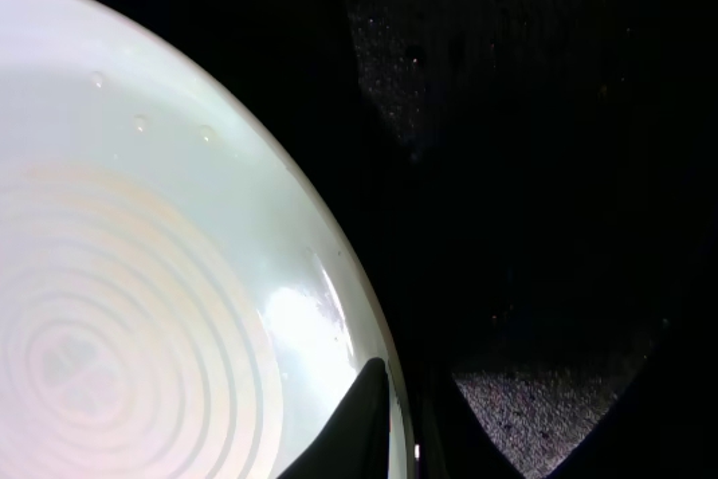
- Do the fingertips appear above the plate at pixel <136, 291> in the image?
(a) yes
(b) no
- (b)
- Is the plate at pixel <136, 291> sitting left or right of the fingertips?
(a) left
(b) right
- (a)
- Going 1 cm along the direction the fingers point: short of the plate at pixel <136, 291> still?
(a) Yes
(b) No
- (a)
